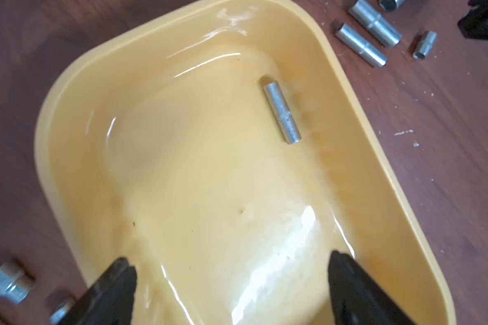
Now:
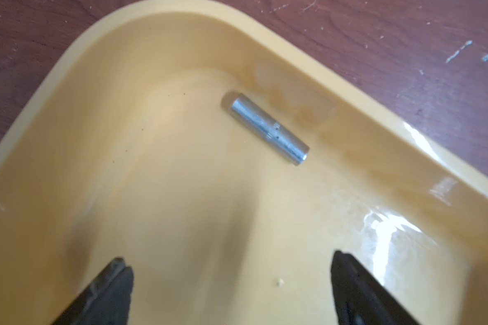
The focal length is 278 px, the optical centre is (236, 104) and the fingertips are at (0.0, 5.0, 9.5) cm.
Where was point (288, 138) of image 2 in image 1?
[292, 124]
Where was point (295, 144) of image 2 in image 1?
[294, 130]
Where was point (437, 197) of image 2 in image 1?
[365, 204]
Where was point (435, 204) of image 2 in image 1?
[360, 207]
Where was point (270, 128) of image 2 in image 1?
[284, 112]
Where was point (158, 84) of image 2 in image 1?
[225, 43]
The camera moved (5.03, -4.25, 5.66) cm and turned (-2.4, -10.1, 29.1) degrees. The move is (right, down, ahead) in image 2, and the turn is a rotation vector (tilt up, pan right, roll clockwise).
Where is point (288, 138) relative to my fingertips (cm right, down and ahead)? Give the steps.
Match in image 1: (292, 124)
Lens distortion: small
Without the rotation = (292, 124) rotated by (2.4, 10.1, -29.1) degrees = (343, 70)
Disparity in y = 70 − 138 = -68 px
Pixels from centre = 70 − 104 = -34 px
Depth = (focal length × move down − pixels from centre × move ahead) ÷ disparity = (278 × (-4.25) − (-34) × 5.66) ÷ (-68) = (-1181.5 − (-192.44)) ÷ (-68) = -989.06 ÷ (-68) = 14.5 cm
Right of the camera = (x − centre x) × depth ÷ focal length = (288 − 236) × 14.5 ÷ 278 = 2.7 cm
Down from the camera = (y − centre y) × depth ÷ focal length = (138 − 104) × 14.5 ÷ 278 = 1.8 cm
Offset = (right, down, depth) − fingertips = (2.7, 1.8, 14.5) − (0.0, 5.0, 9.5) = (2.7, -3.2, 5.0) cm
Between the fingers? no
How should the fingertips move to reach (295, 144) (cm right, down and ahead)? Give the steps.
Match in image 1: (294, 130)
Lens distortion: small
Without the rotation = (294, 130) rotated by (2.4, 10.1, -29.1) degrees = (348, 74)
Disparity in y = 74 − 144 = -70 px
Pixels from centre = 74 − 104 = -30 px
Depth = (focal length × move down − pixels from centre × move ahead) ÷ disparity = (278 × (-4.25) − (-30) × 5.66) ÷ (-70) = (-1181.5 − (-169.8)) ÷ (-70) = -1011.7 ÷ (-70) = 14.5 cm
Right of the camera = (x − centre x) × depth ÷ focal length = (295 − 236) × 14.5 ÷ 278 = 3.1 cm
Down from the camera = (y − centre y) × depth ÷ focal length = (144 − 104) × 14.5 ÷ 278 = 2.1 cm
Offset = (right, down, depth) − fingertips = (3.1, 2.1, 14.5) − (0.0, 5.0, 9.5) = (3.1, -2.9, 5.0) cm
Between the fingers? no
